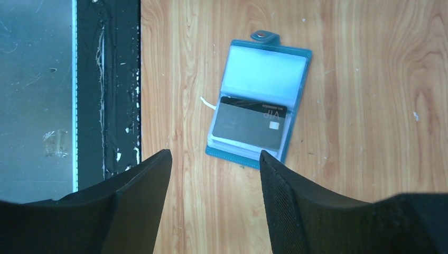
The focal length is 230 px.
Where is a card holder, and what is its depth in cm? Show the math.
Location: (266, 66)
Edges: (242, 164), (275, 34)
Span in pixels = √((275 − 242)² + (164 − 34)²) = 134 px
True span ≈ 16.7 cm
Depth = focal length × true span ÷ span in pixels = 230 × 16.7 ÷ 134 = 28.7 cm
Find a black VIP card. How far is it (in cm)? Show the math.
Location: (249, 124)
Edges: (217, 113), (282, 129)
Span in pixels = √((282 − 217)² + (129 − 113)²) = 67 px
True span ≈ 8.4 cm
Depth = focal length × true span ÷ span in pixels = 230 × 8.4 ÷ 67 = 28.8 cm
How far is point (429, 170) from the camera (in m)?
0.246
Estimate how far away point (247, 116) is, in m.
0.287
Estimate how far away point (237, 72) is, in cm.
29.4
